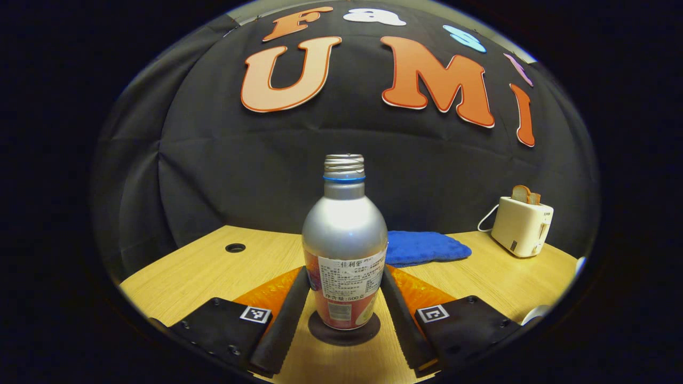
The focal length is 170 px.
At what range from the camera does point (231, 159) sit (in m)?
0.396

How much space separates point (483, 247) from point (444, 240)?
0.155 metres

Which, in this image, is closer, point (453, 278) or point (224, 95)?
point (453, 278)

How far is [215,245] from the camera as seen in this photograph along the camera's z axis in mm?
325

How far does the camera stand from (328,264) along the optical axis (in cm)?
10.2

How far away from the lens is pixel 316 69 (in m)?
0.319

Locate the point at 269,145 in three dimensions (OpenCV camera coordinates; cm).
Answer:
(-18.1, -14.3, 38.2)

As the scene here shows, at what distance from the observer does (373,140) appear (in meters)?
0.367

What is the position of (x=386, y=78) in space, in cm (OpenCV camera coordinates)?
(10.9, -33.0, 31.5)

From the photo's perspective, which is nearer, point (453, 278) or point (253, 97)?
point (453, 278)

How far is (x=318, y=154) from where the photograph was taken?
38.3cm

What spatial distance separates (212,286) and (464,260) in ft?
1.725

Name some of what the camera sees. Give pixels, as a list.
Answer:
- water bottle (344, 234)
- dark coaster (344, 330)

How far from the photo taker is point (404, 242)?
0.358m

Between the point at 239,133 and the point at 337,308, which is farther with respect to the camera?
the point at 239,133

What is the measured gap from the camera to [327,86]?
33.3cm

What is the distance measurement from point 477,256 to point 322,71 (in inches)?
26.03

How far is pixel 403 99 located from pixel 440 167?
0.693 ft
